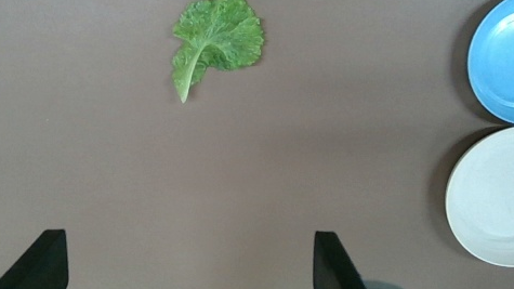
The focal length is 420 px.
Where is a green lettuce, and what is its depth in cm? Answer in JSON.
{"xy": [219, 31], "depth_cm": 61.6}
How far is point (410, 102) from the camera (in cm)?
63.7
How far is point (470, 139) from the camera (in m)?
0.643
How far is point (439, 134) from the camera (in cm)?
64.3
